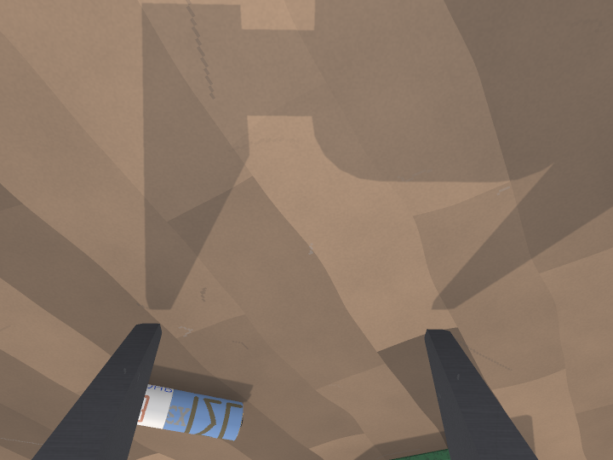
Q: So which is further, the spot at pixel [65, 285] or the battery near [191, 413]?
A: battery near [191, 413]
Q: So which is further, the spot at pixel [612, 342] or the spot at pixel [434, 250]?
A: spot at pixel [612, 342]
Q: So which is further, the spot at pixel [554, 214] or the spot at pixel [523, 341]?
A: spot at pixel [523, 341]
